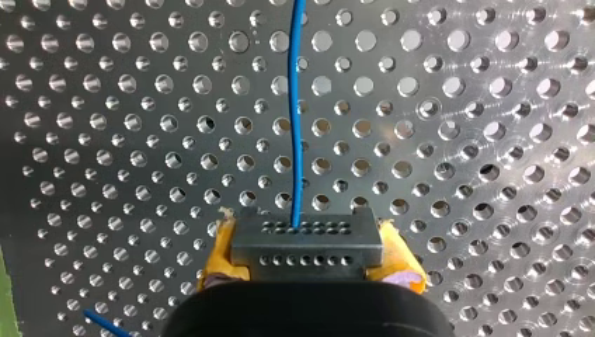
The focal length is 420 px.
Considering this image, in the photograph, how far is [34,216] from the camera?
255 mm

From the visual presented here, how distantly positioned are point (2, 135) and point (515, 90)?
0.884ft

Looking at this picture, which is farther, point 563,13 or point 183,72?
point 183,72

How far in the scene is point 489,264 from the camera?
0.22 m

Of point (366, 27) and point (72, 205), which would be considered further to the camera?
point (72, 205)

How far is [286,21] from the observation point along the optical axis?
195 mm

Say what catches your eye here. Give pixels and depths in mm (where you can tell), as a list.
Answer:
- blue cable (295,106)
- dark multi-hole connector (306,243): 119 mm

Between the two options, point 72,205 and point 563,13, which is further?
point 72,205

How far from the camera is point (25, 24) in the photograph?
0.706 feet

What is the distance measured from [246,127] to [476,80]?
0.11m

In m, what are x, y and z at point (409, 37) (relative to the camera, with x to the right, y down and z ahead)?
(0.049, -0.064, 0.189)

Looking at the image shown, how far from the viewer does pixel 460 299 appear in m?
0.23

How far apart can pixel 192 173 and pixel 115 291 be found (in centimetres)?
9.8

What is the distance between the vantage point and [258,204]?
0.749 ft

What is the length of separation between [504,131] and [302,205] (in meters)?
0.10

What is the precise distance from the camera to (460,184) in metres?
0.21

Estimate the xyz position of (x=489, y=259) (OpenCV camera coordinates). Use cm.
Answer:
(9.7, 4.0, 21.8)

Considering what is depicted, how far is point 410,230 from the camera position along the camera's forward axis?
0.719ft
